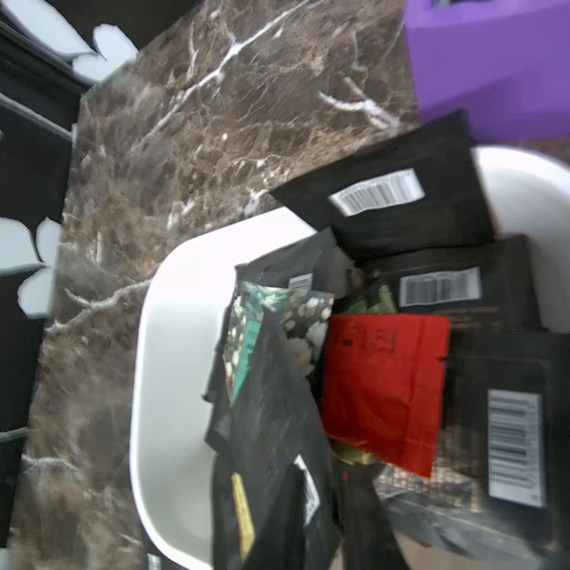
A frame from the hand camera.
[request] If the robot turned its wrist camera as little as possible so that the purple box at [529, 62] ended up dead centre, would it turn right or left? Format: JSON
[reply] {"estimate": "right"}
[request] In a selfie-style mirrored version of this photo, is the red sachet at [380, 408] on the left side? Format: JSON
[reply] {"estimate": "yes"}
